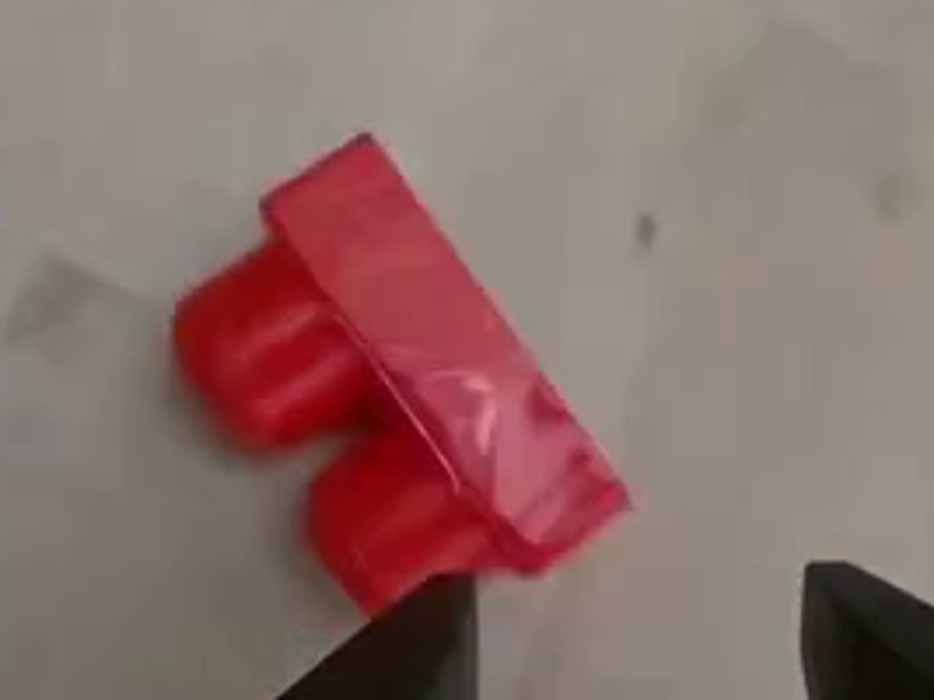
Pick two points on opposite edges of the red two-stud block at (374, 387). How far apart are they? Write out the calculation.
True size ≈ 5.6 cm
Endpoints: (267, 238), (504, 568)
Size in the image = √((504 − 267)² + (568 − 238)²) = 406 px
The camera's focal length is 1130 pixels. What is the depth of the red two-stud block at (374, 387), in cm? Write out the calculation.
Distance = focal length × true size ÷ size in the image = 1130 × 5.6 ÷ 406 = 15.6 cm
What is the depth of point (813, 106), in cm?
21.5
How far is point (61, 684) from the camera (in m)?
0.160
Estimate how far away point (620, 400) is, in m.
0.193
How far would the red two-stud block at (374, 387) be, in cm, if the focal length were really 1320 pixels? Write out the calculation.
Distance = focal length × true size ÷ size in the image = 1320 × 5.6 ÷ 406 = 18.2 cm
